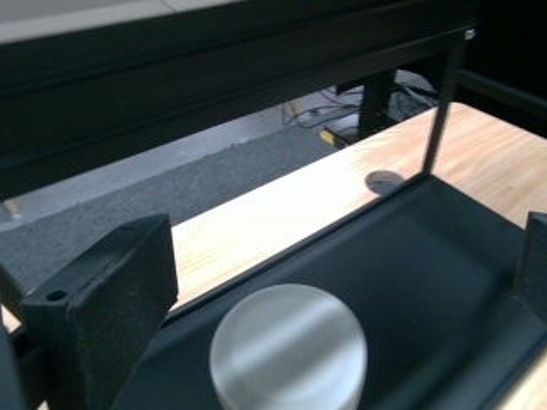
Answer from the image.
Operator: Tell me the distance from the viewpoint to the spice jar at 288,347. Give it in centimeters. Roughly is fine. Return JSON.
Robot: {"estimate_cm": 14}
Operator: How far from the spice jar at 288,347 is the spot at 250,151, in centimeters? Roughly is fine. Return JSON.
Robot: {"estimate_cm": 160}
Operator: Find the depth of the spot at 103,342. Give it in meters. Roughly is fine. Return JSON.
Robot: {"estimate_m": 0.07}
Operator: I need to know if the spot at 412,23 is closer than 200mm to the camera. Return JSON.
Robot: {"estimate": false}
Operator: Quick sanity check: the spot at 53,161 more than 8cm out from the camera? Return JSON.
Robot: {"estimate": true}
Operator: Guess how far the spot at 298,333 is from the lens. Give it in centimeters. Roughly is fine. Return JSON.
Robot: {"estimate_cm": 15}
